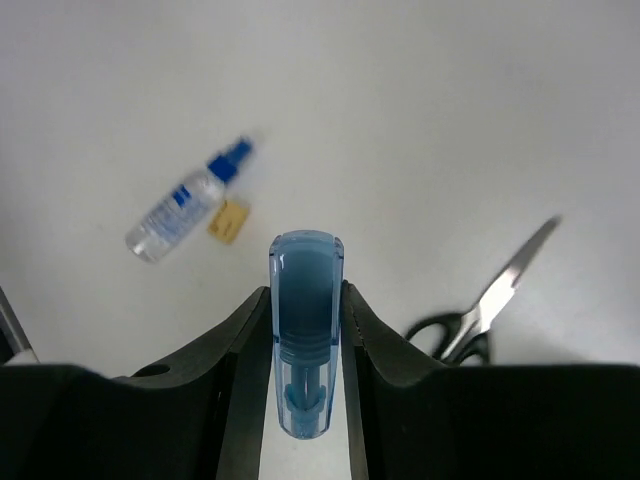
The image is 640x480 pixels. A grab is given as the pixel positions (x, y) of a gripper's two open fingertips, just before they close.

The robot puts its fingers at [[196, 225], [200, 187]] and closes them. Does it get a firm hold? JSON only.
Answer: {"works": false, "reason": "too_narrow"}

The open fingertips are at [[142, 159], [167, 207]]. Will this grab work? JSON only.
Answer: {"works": false, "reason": "finger_hits_object"}

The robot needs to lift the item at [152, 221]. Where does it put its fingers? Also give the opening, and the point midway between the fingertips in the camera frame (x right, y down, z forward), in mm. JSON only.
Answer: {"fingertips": [[193, 255], [203, 158]], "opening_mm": 82, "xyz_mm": [-103, -30, 329]}

